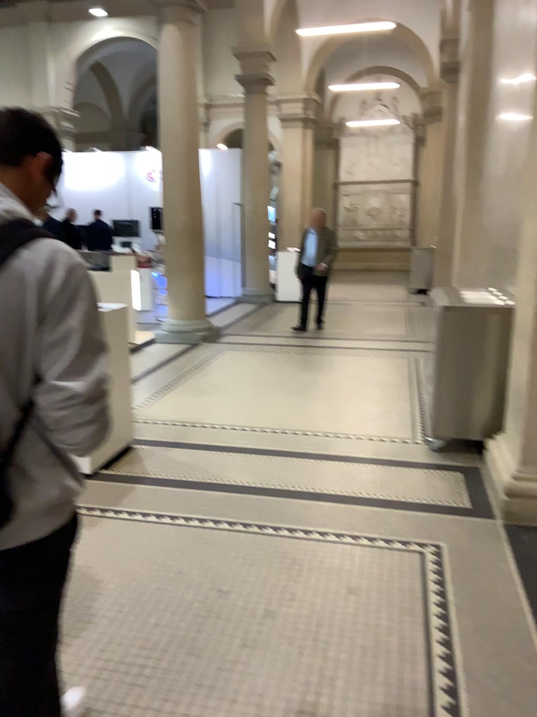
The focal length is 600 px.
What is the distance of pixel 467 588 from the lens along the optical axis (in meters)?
2.55

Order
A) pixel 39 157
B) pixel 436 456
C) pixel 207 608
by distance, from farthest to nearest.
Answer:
1. pixel 436 456
2. pixel 207 608
3. pixel 39 157

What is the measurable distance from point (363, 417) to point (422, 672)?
2796 mm

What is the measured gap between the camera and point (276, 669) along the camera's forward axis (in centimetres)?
209

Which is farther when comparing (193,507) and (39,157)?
(193,507)

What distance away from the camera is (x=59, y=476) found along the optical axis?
1.15 meters

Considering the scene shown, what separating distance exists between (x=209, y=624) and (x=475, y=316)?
2.50m

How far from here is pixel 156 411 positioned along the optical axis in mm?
4941

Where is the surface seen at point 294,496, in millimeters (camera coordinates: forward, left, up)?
(3455, -139, -806)

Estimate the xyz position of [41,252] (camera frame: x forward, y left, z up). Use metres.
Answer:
(1.03, 0.39, 0.18)

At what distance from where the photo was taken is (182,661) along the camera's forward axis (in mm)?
2127

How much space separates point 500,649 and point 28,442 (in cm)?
192

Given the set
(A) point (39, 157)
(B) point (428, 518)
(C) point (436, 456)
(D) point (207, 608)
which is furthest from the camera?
(C) point (436, 456)

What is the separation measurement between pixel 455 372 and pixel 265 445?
4.59ft

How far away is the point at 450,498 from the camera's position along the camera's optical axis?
3.40 m

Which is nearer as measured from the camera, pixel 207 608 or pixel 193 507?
pixel 207 608

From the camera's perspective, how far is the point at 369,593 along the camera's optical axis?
8.22 ft

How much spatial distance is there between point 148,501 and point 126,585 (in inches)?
31.9

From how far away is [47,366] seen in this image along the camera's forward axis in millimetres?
1007

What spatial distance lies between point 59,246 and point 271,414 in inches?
154

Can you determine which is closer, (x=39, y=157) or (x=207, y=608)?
(x=39, y=157)

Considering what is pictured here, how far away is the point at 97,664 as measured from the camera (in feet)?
6.96

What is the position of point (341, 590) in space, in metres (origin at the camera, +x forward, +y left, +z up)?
(2.53, -0.30, -0.99)
